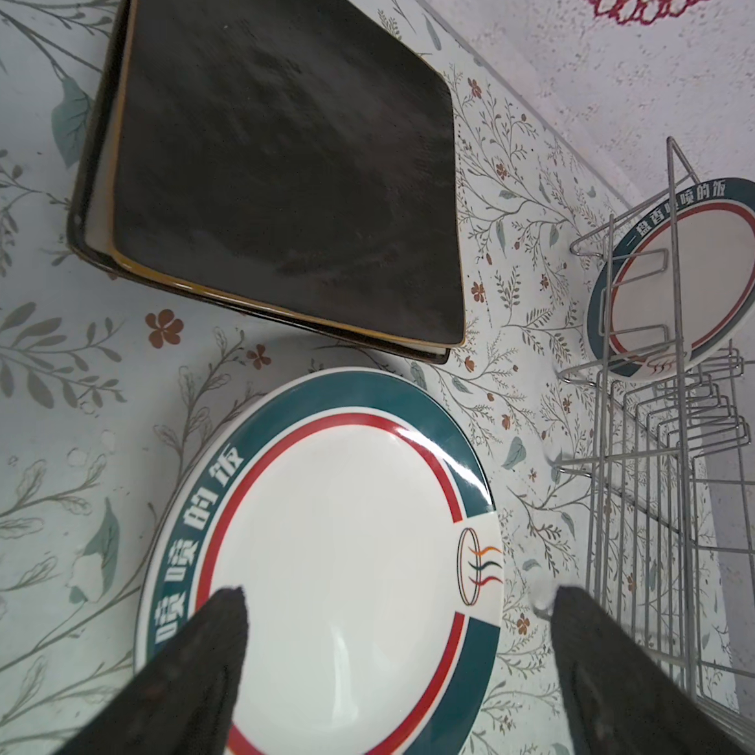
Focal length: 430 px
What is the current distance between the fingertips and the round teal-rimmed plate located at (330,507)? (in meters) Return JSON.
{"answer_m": 0.148}

